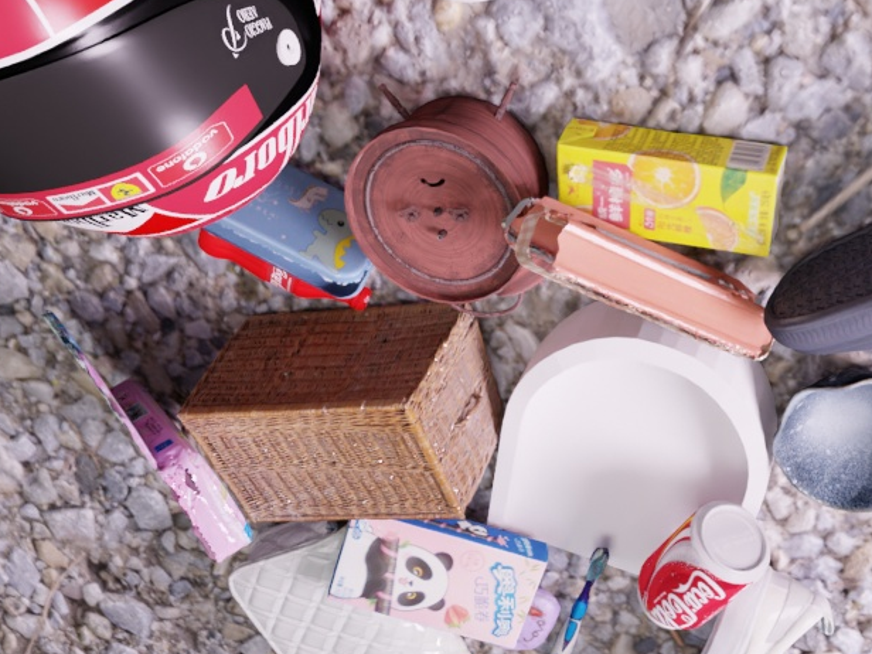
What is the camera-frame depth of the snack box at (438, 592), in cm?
100.9
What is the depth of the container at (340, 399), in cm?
92.1
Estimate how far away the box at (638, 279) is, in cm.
79.3
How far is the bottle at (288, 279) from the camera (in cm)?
89.7
